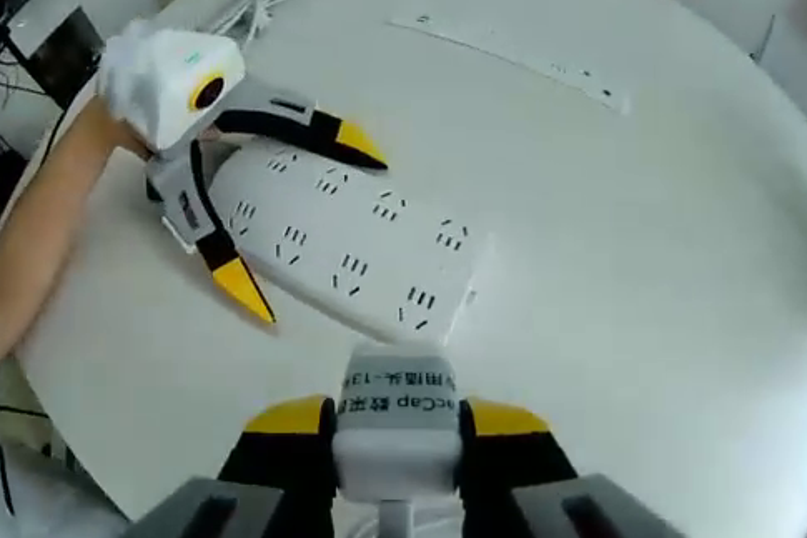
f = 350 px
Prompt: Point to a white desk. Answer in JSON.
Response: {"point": [649, 237]}

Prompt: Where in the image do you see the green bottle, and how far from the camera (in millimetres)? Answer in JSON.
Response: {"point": null, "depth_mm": null}

